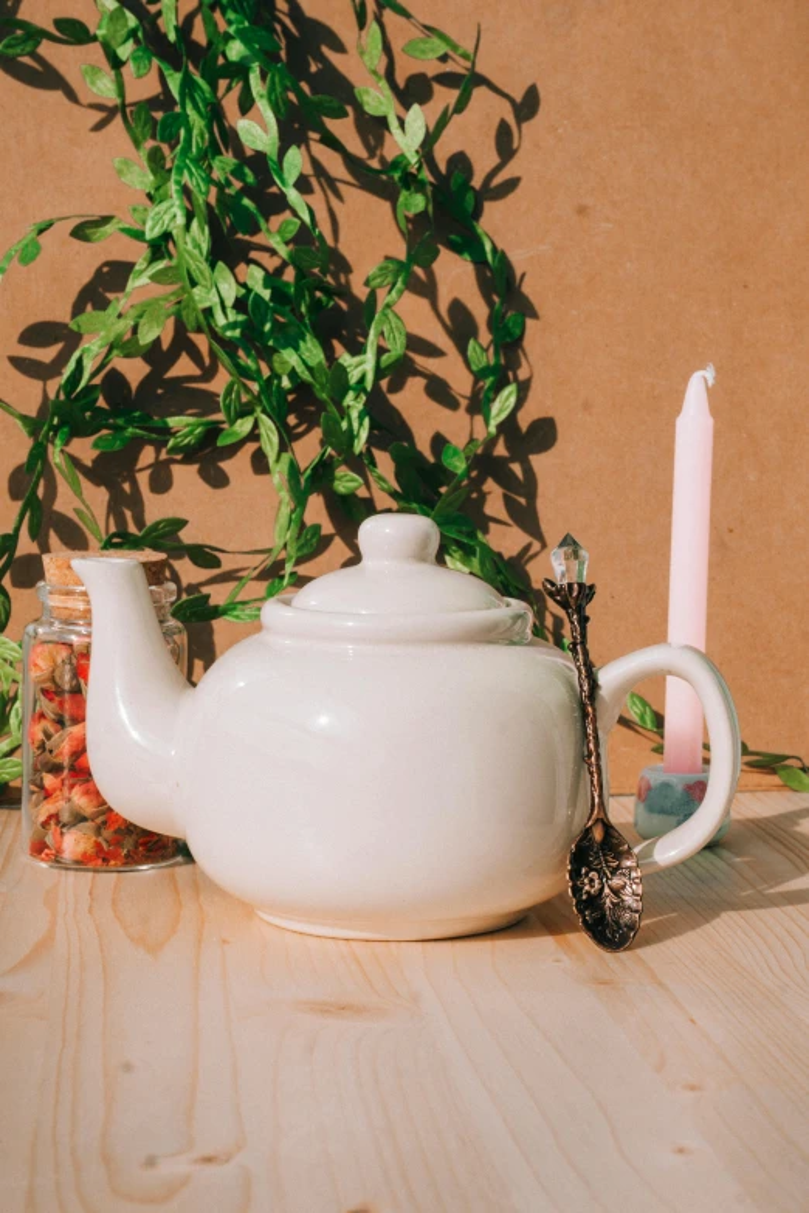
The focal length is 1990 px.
| the pink taper candle vs the ornate metal spoon closest | ornate metal spoon |
| the teapot lid depth value (cm) | 60.9 |
| the white ceramic teapot camera range (cm) | 58.7 |
| lens-to-glass jar distance (cm) | 69.5 |
| the spot at pixel column 760, row 209/the cork stopper at column 72, row 583 closer to camera | cork stopper at column 72, row 583 |
| further back: the spot at pixel column 219, row 992 or the spot at pixel column 481, row 59 | spot at pixel column 481, row 59 |
| camera depth of the spot at pixel column 792, row 518 (cm) | 82.5 |
